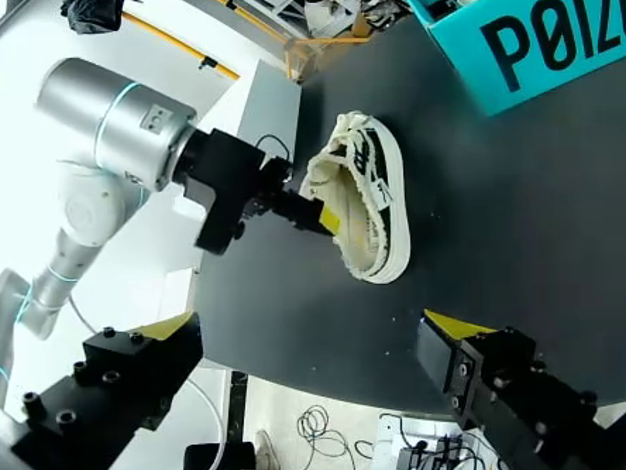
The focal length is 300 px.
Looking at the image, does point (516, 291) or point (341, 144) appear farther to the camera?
point (341, 144)

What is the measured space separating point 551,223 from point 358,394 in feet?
0.970

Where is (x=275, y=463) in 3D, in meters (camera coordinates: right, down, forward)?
(-0.206, 1.303, 1.307)

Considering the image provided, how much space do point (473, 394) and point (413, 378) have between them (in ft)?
0.855

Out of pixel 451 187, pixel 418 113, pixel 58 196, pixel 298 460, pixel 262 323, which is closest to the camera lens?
pixel 58 196

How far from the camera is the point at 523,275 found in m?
0.237

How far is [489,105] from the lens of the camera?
0.940 feet

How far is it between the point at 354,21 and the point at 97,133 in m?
2.274

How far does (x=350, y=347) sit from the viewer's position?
0.367 metres

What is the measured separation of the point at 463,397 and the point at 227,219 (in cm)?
23.8

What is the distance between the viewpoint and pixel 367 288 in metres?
0.379

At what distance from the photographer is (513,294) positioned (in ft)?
0.787

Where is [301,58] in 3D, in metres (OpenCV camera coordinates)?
(-0.099, -1.449, 2.145)

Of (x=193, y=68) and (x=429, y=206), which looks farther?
(x=193, y=68)

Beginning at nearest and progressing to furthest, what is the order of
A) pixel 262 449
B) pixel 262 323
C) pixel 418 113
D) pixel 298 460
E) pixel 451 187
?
pixel 451 187
pixel 418 113
pixel 262 323
pixel 298 460
pixel 262 449

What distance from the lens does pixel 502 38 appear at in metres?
0.199

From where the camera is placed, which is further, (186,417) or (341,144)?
(186,417)

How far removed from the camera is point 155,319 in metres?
1.444

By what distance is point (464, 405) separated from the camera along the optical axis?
2.79 inches

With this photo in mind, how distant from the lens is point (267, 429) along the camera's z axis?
1.462 metres

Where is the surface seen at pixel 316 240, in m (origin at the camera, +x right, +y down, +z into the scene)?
(0.006, 0.009, 0.482)

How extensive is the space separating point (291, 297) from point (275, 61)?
7.386 ft

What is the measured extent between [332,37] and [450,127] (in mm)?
2387
